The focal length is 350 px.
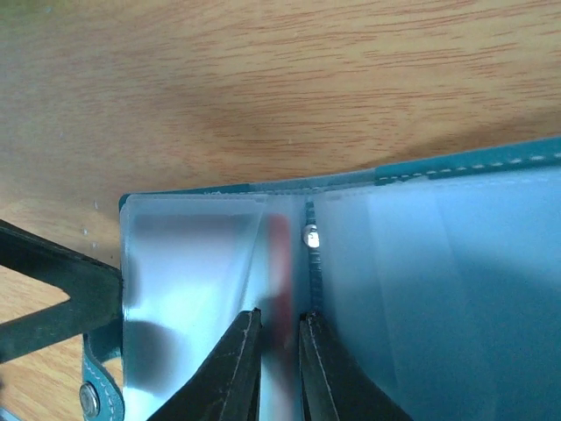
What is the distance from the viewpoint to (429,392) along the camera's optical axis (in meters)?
0.078

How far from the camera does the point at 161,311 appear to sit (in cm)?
10.5

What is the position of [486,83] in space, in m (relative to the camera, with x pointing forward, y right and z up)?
(0.079, 0.048, 0.029)

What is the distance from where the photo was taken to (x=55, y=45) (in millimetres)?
158

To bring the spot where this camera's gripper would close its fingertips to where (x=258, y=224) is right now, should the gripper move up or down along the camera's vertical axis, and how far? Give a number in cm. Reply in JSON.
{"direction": "up", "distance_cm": 3.0}

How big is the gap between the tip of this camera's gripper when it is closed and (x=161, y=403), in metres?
0.045

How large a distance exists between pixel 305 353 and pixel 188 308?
4.0 centimetres

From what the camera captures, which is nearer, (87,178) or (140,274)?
(140,274)

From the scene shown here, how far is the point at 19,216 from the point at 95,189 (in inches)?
2.40

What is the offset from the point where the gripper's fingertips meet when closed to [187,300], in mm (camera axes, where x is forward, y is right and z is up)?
(5, -27, 7)

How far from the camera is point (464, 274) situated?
0.242 feet

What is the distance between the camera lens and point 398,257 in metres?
0.080

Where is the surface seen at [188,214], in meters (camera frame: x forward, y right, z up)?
(0.100, -0.026, -0.002)

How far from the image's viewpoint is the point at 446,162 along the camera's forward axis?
79mm

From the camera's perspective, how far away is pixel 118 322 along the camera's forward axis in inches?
4.37

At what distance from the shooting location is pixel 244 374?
7.0 centimetres

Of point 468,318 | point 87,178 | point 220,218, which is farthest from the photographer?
point 87,178

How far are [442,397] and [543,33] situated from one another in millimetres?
83

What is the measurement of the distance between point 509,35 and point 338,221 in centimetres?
5.7

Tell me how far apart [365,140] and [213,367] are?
0.066m

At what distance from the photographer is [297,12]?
0.101 m

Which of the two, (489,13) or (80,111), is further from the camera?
(80,111)

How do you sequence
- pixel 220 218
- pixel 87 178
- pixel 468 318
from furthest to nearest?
1. pixel 87 178
2. pixel 220 218
3. pixel 468 318

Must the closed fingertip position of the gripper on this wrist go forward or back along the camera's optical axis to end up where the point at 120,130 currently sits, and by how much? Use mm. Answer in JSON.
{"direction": "forward", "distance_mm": 42}

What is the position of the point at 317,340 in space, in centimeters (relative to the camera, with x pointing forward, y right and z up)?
(7.4, 0.9, -2.8)

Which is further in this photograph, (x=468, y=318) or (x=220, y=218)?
(x=220, y=218)

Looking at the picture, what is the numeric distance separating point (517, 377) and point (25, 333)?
0.127 metres
